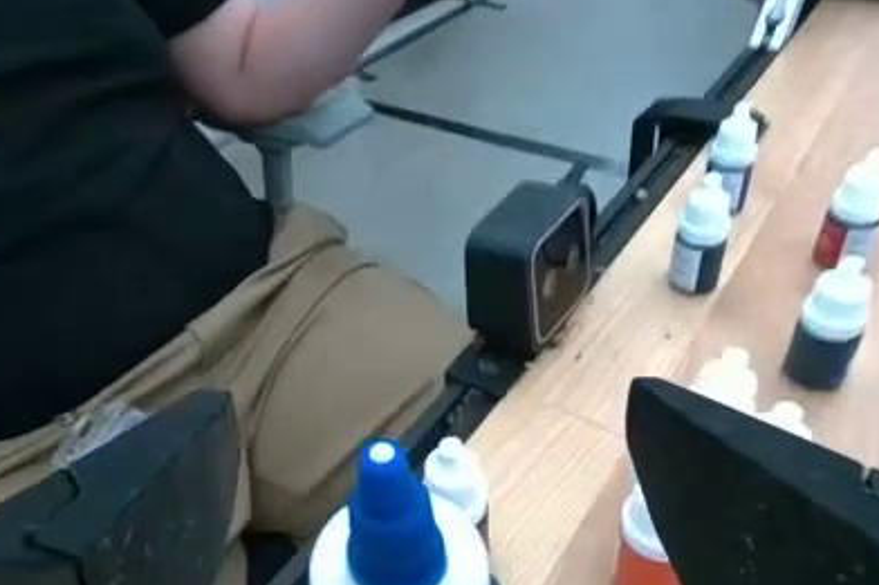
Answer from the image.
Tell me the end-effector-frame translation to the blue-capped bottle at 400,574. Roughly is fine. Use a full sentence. For the jaws to reach the blue-capped bottle at 400,574, they need to travel 6 mm to the left, 17 mm down and 17 mm back.
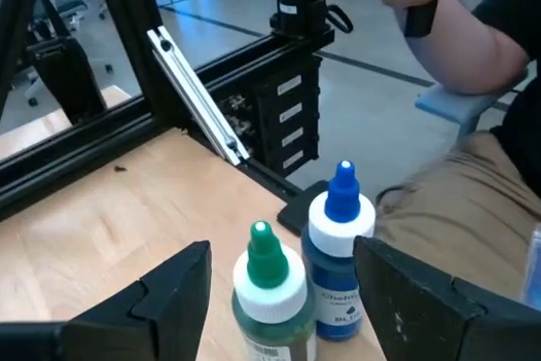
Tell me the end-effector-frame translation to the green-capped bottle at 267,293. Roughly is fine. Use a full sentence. For the jaws to reach the green-capped bottle at 267,293, they need to travel 4 mm to the left, 17 mm down and 2 mm back.
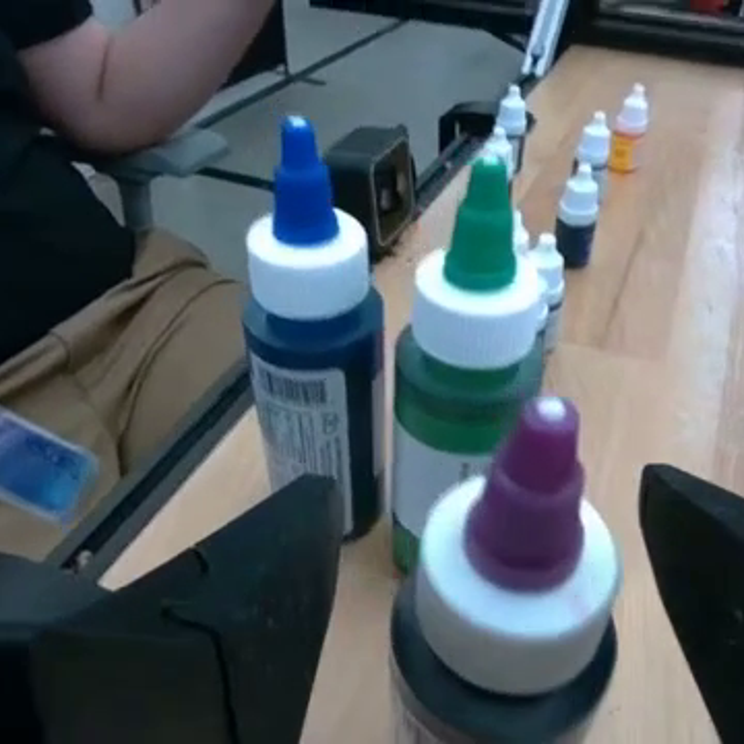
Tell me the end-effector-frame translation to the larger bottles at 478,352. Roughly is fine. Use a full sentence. For the jaws to reach the larger bottles at 478,352, they need to travel 0 mm to the left, 11 mm up and 36 mm forward.
